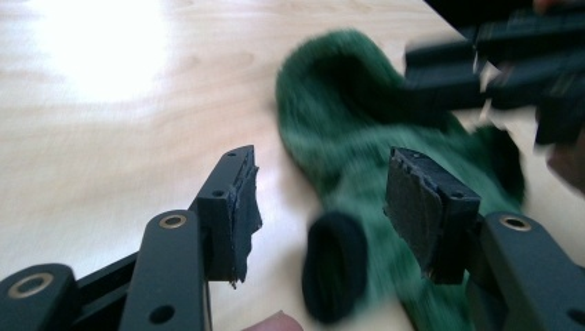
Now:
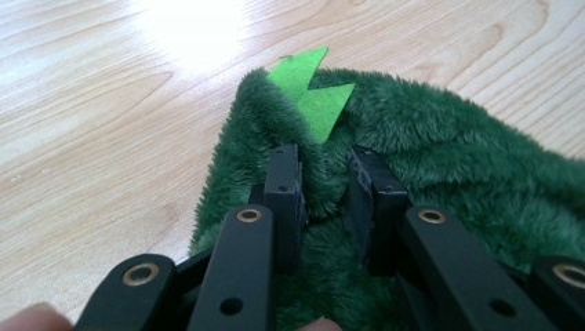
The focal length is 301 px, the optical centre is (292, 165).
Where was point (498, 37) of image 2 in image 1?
hidden
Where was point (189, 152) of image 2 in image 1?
[206, 39]
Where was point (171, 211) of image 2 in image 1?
[196, 60]
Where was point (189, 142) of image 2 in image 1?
[205, 35]
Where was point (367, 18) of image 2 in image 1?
[303, 18]
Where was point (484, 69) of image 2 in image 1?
hidden
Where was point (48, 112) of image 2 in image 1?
out of view
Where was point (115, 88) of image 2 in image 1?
out of view
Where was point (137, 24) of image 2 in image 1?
out of view
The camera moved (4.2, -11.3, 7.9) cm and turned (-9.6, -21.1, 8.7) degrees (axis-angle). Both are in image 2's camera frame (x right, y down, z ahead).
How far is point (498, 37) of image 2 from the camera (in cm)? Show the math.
Same point in image 1: hidden, so can't triangulate
Depth by eye ≈ 15.1 cm
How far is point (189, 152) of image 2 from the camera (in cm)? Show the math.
Same point in image 1: (206, 39)
Lens distortion: small
Without the rotation = (206, 39) rotated by (9.6, 21.1, -8.7) degrees = (294, -10)
Disparity in y = -10 - 152 = -162 px
Pixels from centre = -10 - 165 = -175 px
Depth = (focal length × move down - pixels from centre × move ahead) / disparity = (301 × (-11.3) - (-175) × 7.9) / (-162) = (-3401.3 - (-1382.5)) / (-162) = -2018.8 / (-162) = 12.5 cm
